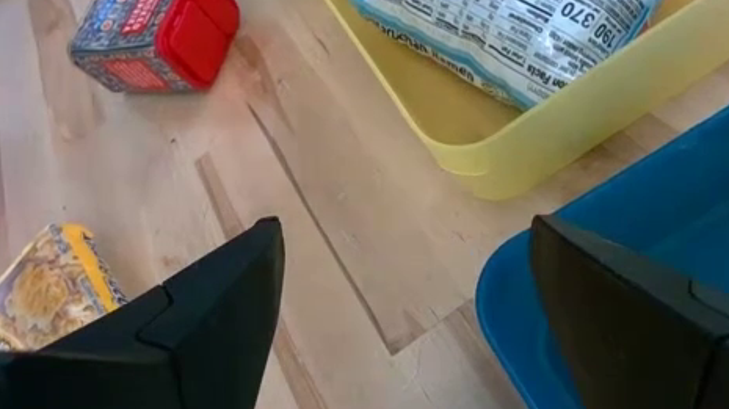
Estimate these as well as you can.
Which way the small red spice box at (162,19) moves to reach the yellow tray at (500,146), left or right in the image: right.
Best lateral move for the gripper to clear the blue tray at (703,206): left.
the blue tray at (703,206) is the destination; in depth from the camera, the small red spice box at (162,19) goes closer
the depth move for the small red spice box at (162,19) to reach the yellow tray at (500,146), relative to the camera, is closer
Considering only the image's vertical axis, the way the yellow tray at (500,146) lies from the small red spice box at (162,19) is down.
